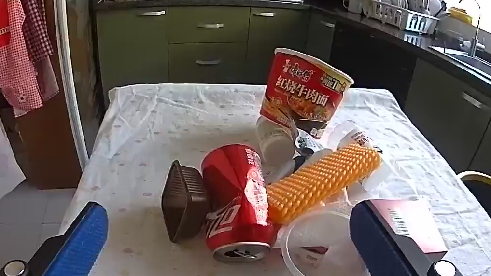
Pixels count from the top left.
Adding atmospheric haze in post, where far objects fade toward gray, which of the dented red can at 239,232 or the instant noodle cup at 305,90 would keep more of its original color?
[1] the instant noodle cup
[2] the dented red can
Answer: 2
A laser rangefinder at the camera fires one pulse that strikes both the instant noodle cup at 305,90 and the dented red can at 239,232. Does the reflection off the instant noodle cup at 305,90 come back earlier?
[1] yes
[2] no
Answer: 2
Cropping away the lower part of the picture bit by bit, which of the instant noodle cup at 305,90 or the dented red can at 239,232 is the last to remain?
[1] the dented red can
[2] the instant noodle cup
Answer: 2
